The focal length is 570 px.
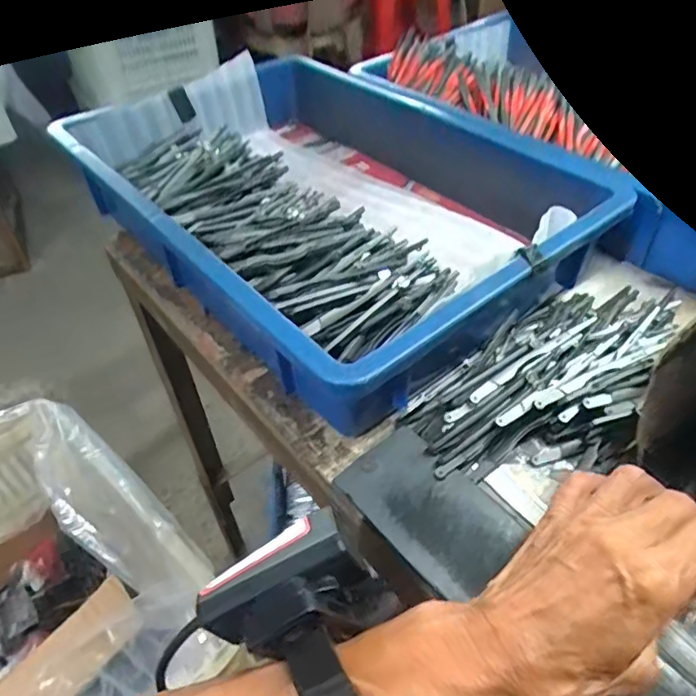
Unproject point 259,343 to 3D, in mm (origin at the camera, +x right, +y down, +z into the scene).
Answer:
(-62, -3, 403)

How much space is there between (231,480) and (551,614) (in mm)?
630

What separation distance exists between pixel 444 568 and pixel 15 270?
1436 millimetres

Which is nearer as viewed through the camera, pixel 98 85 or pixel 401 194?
pixel 401 194

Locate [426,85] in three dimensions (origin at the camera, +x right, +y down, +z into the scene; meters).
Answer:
(0.080, -0.267, 0.580)

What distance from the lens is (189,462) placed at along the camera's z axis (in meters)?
1.081

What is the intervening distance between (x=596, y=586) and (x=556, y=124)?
42.3cm

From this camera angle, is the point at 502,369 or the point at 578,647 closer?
the point at 578,647

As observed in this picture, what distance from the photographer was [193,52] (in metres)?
1.422

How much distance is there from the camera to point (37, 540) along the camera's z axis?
80.0cm

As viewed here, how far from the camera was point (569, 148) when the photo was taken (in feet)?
1.627

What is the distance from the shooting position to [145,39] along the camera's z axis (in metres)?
1.178

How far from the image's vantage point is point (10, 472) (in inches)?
28.94

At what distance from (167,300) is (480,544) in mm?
300

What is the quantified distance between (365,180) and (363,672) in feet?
1.470

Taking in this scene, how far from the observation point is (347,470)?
333 mm

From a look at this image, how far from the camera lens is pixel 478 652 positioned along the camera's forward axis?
0.700 ft

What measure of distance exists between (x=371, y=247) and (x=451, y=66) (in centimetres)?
31.5

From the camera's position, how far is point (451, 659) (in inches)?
8.45

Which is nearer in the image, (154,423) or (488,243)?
(488,243)

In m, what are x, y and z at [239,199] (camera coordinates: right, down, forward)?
(-0.082, -0.112, 0.432)

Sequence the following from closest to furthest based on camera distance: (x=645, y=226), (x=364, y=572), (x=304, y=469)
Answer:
(x=364, y=572)
(x=304, y=469)
(x=645, y=226)

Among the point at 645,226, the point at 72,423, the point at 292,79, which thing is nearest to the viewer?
the point at 645,226
